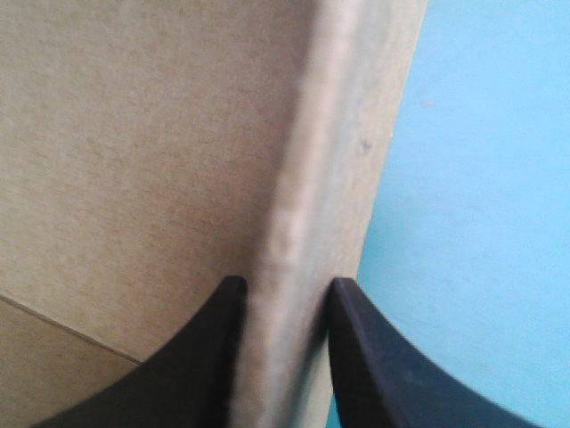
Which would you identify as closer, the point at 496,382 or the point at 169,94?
the point at 169,94

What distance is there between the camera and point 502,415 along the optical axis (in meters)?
0.063

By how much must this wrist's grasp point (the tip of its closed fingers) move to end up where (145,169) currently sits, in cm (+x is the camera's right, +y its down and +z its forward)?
(-5.4, -4.1, 4.5)

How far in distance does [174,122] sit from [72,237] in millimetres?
62

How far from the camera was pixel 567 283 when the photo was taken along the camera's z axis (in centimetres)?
22.5

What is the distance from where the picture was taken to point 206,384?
0.071 m

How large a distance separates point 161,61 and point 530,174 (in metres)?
0.180

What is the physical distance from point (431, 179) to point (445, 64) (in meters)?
0.056

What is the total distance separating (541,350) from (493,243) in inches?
2.45

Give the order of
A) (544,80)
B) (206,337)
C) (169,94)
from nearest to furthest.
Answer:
1. (206,337)
2. (169,94)
3. (544,80)

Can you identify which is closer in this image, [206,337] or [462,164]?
[206,337]

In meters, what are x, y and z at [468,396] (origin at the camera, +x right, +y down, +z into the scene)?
(0.028, 0.031, 0.069)

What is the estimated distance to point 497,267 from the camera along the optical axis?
22.7 cm

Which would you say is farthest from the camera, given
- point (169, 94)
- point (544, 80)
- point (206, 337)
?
point (544, 80)

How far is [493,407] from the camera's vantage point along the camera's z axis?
0.066 metres

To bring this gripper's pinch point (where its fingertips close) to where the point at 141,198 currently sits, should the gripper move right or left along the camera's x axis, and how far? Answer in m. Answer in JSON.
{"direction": "left", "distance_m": 0.056}

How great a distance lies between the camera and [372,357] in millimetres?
81

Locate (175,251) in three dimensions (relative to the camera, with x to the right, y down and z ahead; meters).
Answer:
(-0.041, 0.022, 0.167)

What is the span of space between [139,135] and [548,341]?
224 millimetres

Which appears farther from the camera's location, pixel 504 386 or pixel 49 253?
pixel 504 386

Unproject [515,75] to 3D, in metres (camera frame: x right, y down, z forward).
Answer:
(0.110, -0.056, 0.212)

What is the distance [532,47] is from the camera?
0.209m

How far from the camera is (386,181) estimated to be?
226 millimetres

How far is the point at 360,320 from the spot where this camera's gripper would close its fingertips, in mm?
32

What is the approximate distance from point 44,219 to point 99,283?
34 millimetres

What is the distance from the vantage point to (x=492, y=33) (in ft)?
0.688

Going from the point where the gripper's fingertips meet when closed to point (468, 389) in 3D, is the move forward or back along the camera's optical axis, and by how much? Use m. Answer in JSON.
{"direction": "back", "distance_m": 0.051}
